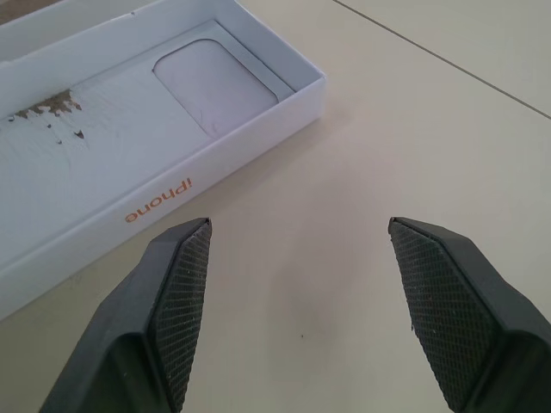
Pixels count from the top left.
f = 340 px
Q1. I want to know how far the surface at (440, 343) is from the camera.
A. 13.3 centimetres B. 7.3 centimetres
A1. B

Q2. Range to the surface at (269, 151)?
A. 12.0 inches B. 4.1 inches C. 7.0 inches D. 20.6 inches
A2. C

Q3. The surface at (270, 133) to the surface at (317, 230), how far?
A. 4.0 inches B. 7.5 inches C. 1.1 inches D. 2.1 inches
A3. D

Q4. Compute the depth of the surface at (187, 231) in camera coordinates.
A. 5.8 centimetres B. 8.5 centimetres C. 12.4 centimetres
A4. B

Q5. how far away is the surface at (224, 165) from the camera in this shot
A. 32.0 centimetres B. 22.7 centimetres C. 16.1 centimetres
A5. C

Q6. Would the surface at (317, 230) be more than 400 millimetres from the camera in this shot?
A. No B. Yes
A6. A

